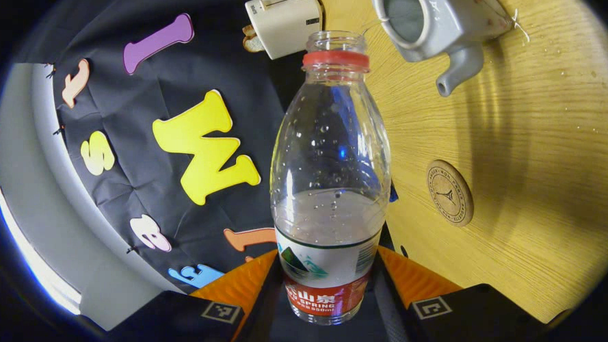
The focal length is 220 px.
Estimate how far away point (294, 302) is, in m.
0.116
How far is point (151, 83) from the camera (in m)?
0.497
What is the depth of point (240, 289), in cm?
8.3
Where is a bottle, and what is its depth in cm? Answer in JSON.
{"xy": [331, 156], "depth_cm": 8.6}
